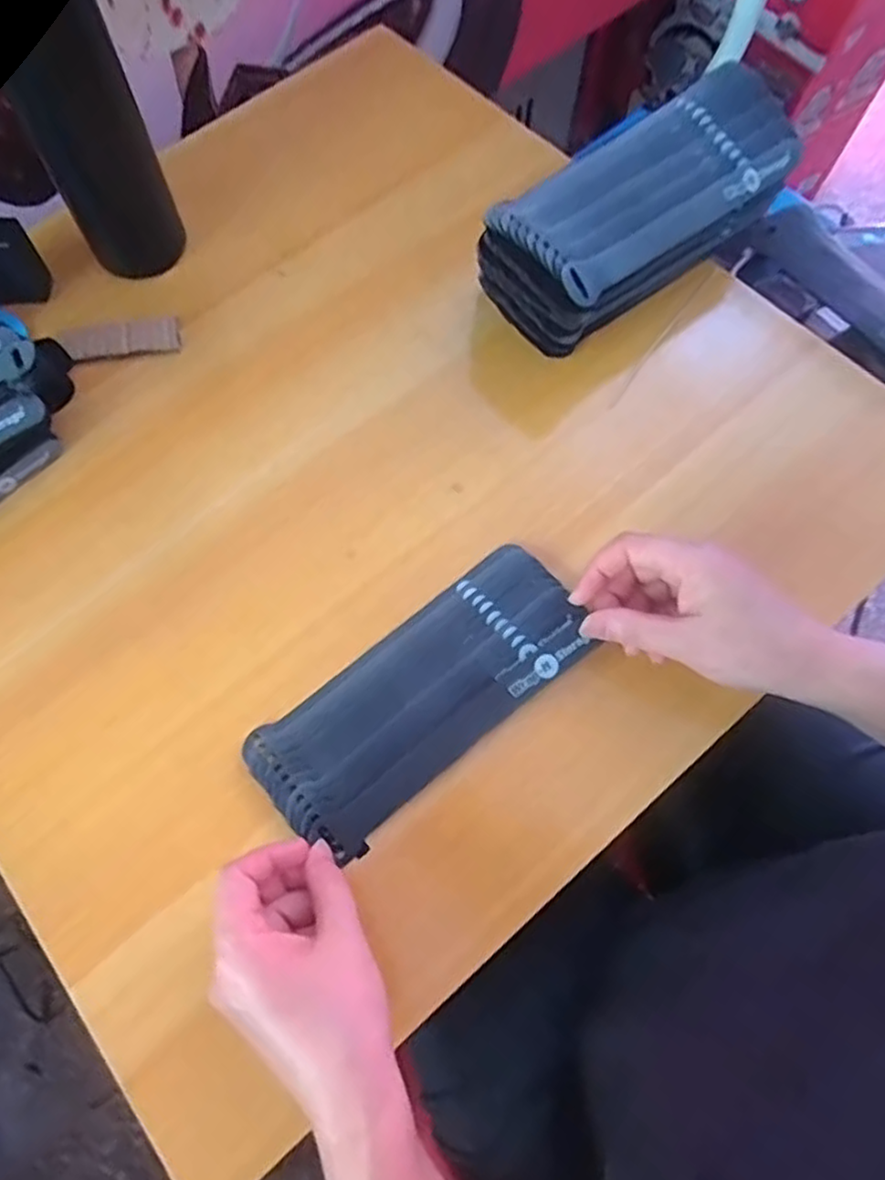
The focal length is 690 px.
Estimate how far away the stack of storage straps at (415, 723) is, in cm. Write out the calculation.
Endpoints: (277, 810), (569, 592)
True size ≈ 20.2 cm
Size in pixels = √((569 - 277)² + (810 - 592)²) = 364 px
Distance = focal length × true size / size in pixels = 690 × 20.2 / 364 = 38.3 cm
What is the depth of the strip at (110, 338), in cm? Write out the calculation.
Endpoints: (59, 346), (181, 333)
True size ≈ 8.6 cm
Size in pixels = √((181 - 59)² + (346 - 333)²) = 123 px
Distance = focal length × true size / size in pixels = 690 × 8.6 / 123 = 48.2 cm
